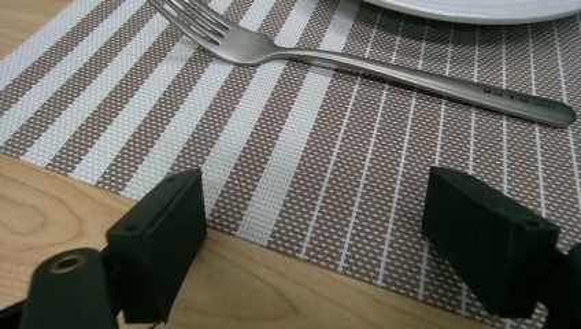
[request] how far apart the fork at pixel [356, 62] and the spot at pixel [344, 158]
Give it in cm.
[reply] 4.8 cm
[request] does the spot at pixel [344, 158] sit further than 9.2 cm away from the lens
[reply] yes
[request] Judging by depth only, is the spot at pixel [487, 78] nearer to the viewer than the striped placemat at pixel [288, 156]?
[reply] no
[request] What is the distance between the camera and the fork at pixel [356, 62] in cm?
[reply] 13.4 cm
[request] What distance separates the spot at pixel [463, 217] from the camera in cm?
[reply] 7.1 cm
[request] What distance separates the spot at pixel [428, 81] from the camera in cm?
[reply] 13.0 cm
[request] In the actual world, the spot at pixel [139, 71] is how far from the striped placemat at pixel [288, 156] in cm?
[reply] 8.4 cm
